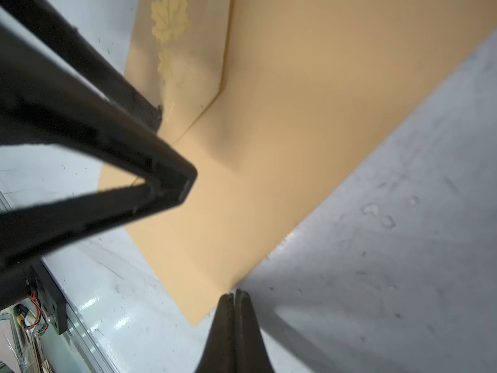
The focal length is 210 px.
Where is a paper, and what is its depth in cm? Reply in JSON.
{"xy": [333, 67], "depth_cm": 5.7}
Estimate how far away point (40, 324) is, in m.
0.322
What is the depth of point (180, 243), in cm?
11.1
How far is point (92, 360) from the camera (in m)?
0.239
